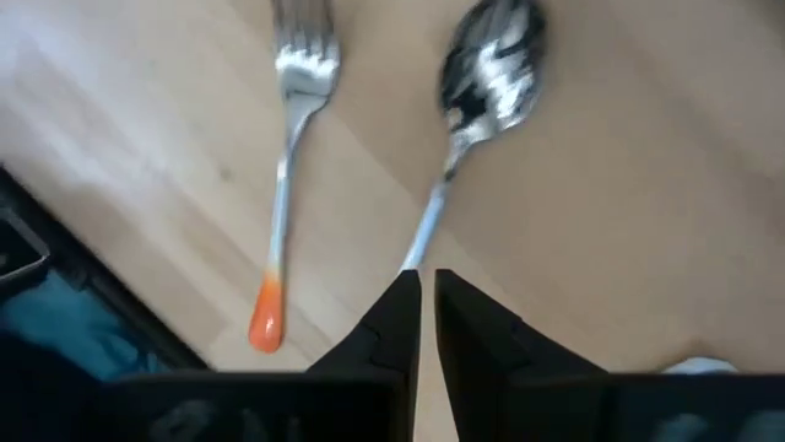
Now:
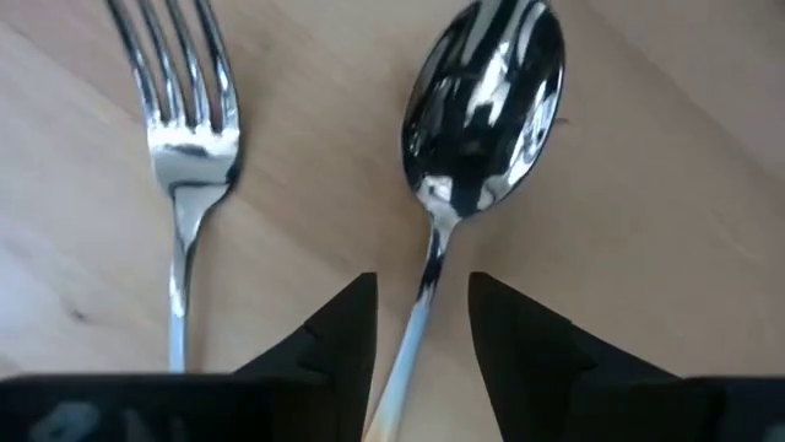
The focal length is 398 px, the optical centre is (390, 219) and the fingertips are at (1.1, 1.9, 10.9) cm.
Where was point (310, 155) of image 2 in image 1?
[380, 84]
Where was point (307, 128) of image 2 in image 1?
[380, 65]
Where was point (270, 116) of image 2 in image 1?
[357, 54]
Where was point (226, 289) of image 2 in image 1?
[314, 172]
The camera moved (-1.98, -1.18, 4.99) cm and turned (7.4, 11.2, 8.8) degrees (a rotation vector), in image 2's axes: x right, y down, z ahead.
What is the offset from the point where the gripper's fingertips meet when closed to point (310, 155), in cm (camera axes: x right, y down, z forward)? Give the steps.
In image 1: (380, 84)
Lens distortion: small
Corrected for the turn = (380, 84) rotated by (-7.4, -11.2, -8.8) degrees = (286, 145)
Disparity in x = 286 - 310 = -24 px
Pixels from centre = 286 - 390 = -104 px
Depth = (focal length * move right - pixels from centre * move ahead) / disparity = (398 * (-1.98) - (-104) * 4.99) / (-24) = (-788.04 - (-518.96)) / (-24) = -269.08 / (-24) = 11.2 cm
Right of the camera = (x - centre x) * depth / focal length = (310 - 390) * 11.2 / 398 = -2.3 cm
Down from the camera = (y - centre y) * depth / focal length = (155 - 219) * 11.2 / 398 = -1.8 cm
From the fingertips = (right, down, depth) - fingertips = (-2.3, -1.8, 11.2) - (1.1, 1.9, 10.9) = (-3.4, -3.7, 0.3) cm
If I closed now, would that point be between the fingertips? no
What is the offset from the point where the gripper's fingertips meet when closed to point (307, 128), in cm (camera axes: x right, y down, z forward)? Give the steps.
In image 1: (380, 65)
Lens distortion: small
Corrected for the turn = (380, 65) rotated by (-7.4, -11.2, -8.8) degrees = (283, 127)
Disparity in x = 283 - 307 = -24 px
Pixels from centre = 283 - 390 = -107 px
Depth = (focal length * move right - pixels from centre * move ahead) / disparity = (398 * (-1.98) - (-107) * 4.99) / (-24) = (-788.04 - (-533.93)) / (-24) = -254.11 / (-24) = 10.6 cm
Right of the camera = (x - centre x) * depth / focal length = (307 - 390) * 10.6 / 398 = -2.2 cm
Down from the camera = (y - centre y) * depth / focal length = (128 - 219) * 10.6 / 398 = -2.4 cm
From the fingertips = (right, down, depth) - fingertips = (-2.2, -2.4, 10.6) - (1.1, 1.9, 10.9) = (-3.3, -4.3, -0.3) cm
If I closed now, would that point be between the fingertips? no
